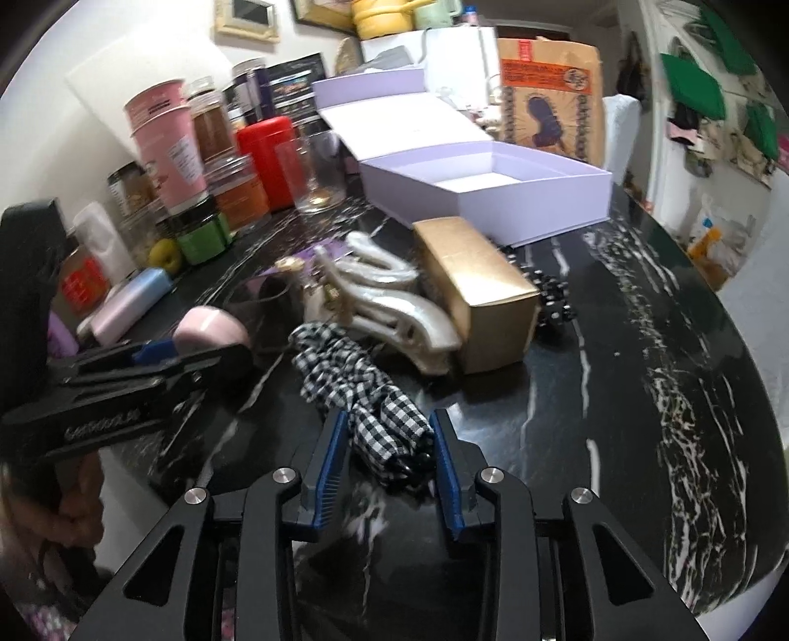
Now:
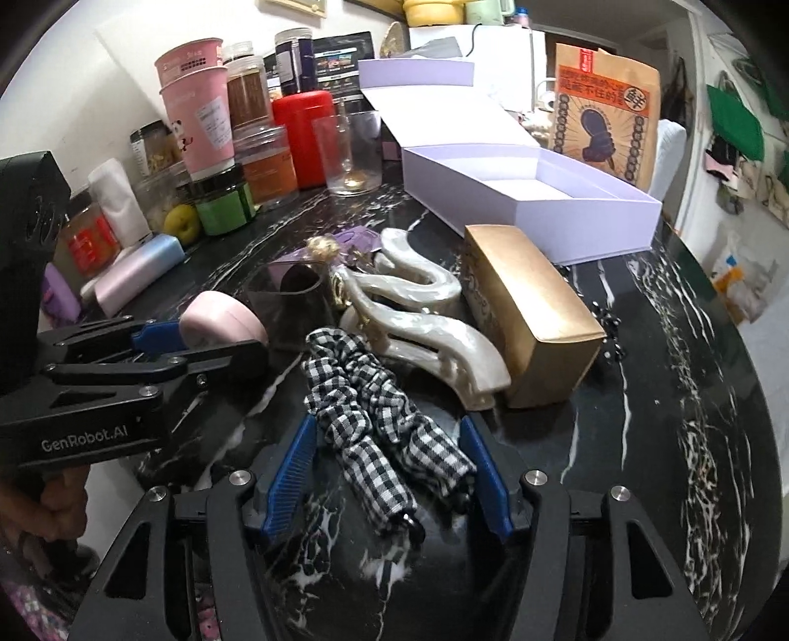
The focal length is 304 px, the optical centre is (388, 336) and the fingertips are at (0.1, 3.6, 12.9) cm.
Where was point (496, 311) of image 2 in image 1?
[441, 290]
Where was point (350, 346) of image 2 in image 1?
[326, 335]
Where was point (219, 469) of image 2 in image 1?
[218, 460]
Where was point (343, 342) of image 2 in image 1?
[319, 333]
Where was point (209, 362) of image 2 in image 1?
[202, 362]
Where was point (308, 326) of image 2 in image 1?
[287, 330]
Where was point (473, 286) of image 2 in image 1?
[424, 274]
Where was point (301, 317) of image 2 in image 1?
[279, 325]
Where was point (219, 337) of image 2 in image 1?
[208, 343]
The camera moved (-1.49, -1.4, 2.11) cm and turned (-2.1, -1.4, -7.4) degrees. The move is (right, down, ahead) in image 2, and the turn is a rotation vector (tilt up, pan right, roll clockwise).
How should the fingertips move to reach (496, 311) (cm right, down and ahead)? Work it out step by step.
Match in image 1: (441, 290)
Lens distortion: too large to triangulate
Depth by eye ≈ 13.3 cm
Right of the camera ≈ 5.0 cm
Down from the camera ≈ -1.1 cm
From the fingertips = (right, down, depth) - fingertips = (5.0, -1.1, 13.3) - (0.1, 3.6, 12.9) = (4.9, -4.7, 0.4) cm
Is that point where the fingertips would close? no
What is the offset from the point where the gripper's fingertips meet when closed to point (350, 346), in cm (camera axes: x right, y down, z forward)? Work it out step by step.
Match in image 1: (326, 335)
Lens distortion: small
Without the rotation = (326, 335) rotated by (2.1, 1.4, 7.4) degrees = (335, 316)
Parallax in y = 316 - 346 = -30 px
Pixels from centre = 316 - 336 = -20 px
Depth = (focal length * move down - pixels from centre * move ahead) / parallax = (304 * (-1.4) - (-20) * 2.11) / (-30) = (-425.6 - (-42.2)) / (-30) = -383.4 / (-30) = 12.8 cm
Right of the camera = (x - centre x) * depth / focal length = (350 - 388) * 12.8 / 304 = -1.6 cm
Down from the camera = (y - centre y) * depth / focal length = (346 - 336) * 12.8 / 304 = 0.4 cm
From the fingertips = (right, down, depth) - fingertips = (-1.6, 0.4, 12.8) - (0.1, 3.6, 12.9) = (-1.7, -3.2, -0.1) cm
Is that point where the fingertips would close? no
